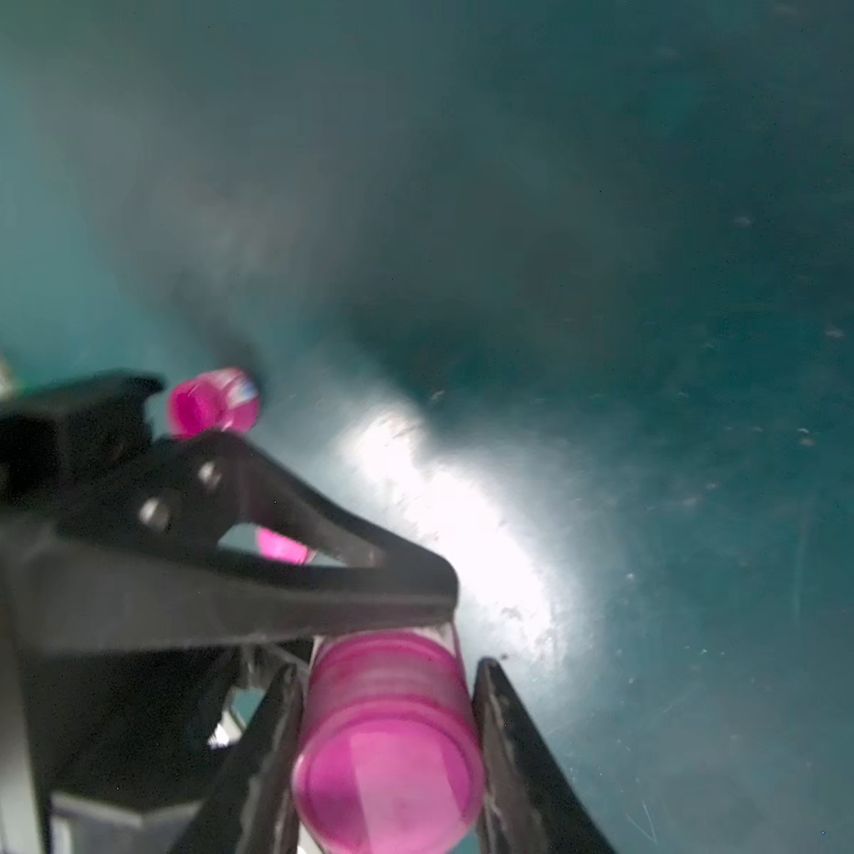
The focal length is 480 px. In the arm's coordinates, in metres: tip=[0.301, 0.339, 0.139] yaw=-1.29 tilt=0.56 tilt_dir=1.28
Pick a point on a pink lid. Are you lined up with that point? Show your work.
Pink lid: pixel (385, 762)
Where the gripper would land: (380, 690)
Gap right in the image ≈ 0.009 m
Gap up in the image ≈ 0.002 m
Image right, in the arm's axes = (cos(yaw), sin(yaw)) = (cos(-1.29), sin(-1.29)) = (0.277, -0.961)
Image up, in the arm's axes = (-sin(yaw), cos(yaw)) = (0.961, 0.277)
Move = gap right × image right + gap up × image up = 0.009 × (0.277, -0.961) + 0.002 × (0.961, 0.277) = (0.004, -0.008) m
Target = tip + move = (0.301, 0.339) + (0.004, -0.008) = (0.305, 0.331) m
Length of the move = √(0.004² + (-0.008)²) = 0.009 m
Lined up (within 0.02 m)? 0.009 < 0.02, so yes
